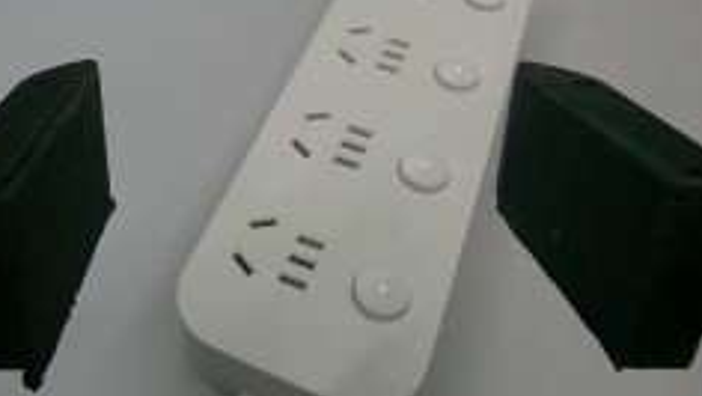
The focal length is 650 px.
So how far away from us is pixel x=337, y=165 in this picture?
198 mm
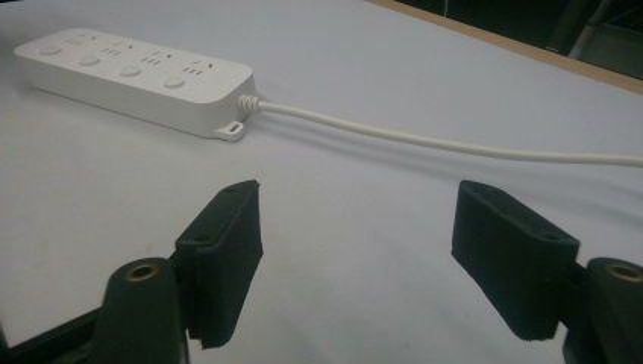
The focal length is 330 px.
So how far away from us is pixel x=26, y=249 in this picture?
176 mm
